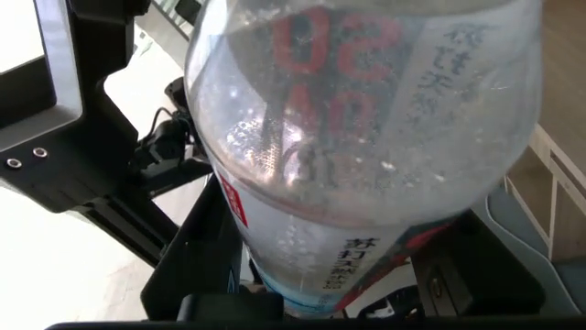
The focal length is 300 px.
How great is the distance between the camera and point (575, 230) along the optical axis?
2.586 ft

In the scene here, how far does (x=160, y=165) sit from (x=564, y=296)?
125.3cm

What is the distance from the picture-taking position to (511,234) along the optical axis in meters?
1.084

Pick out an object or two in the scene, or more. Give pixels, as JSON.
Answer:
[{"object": "clear plastic bottle", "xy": [367, 137]}]

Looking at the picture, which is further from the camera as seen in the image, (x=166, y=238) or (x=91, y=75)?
(x=166, y=238)

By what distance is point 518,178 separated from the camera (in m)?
1.048

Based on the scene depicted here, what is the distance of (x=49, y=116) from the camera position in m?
0.187

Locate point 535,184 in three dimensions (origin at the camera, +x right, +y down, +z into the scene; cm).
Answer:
(84.4, 7.2, 101.3)

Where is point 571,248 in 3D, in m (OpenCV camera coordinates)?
(0.831, 0.252, 0.867)

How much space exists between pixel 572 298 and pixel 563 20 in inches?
32.67

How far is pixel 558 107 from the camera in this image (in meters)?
0.577

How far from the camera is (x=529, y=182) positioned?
1023 mm

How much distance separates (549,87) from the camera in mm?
608

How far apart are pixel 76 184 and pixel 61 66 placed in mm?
95

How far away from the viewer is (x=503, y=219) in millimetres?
1140

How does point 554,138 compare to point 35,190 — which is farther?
point 554,138

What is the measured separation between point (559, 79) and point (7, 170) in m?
0.873
